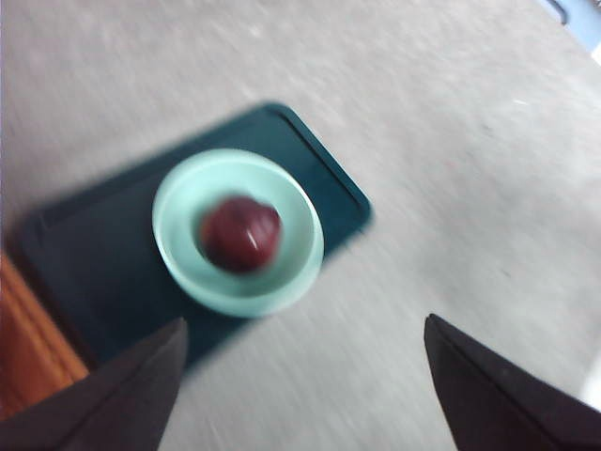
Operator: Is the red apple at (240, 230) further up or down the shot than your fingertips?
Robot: Up.
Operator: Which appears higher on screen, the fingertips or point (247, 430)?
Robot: The fingertips.
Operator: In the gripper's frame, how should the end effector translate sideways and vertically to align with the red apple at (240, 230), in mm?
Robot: Left 51 millimeters, down 43 millimeters.
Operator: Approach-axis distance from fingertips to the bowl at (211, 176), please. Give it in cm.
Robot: Around 23.2 centimeters.
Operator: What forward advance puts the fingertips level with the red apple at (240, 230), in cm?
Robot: Around 19.0 centimeters.
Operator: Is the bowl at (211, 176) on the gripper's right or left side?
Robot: Left.
